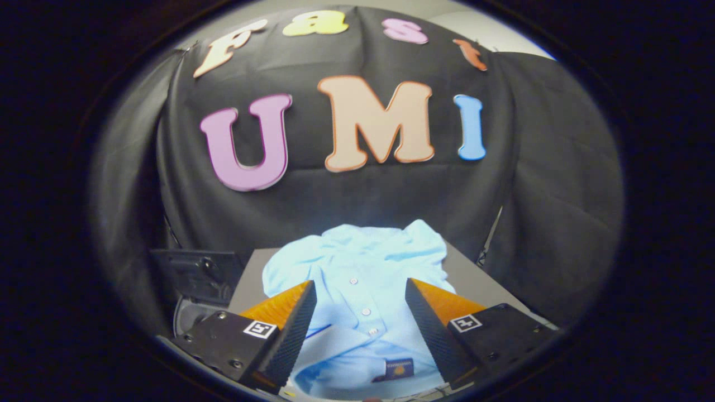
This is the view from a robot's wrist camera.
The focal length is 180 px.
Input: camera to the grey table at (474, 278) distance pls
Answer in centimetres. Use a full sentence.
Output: The distance from the camera to the grey table at (474, 278) is 19.8 cm.
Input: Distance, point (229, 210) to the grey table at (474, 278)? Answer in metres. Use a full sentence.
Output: The segment joining point (229, 210) and the grey table at (474, 278) has a length of 0.642 m.
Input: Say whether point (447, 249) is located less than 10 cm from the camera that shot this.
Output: no
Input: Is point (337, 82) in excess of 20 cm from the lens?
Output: yes
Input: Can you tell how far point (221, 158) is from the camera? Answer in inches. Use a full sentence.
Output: The estimated depth of point (221, 158) from the camera is 15.4 in.
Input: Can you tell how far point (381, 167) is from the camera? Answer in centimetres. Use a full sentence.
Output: Along the camera's viewing axis, point (381, 167) is 49.7 cm out.
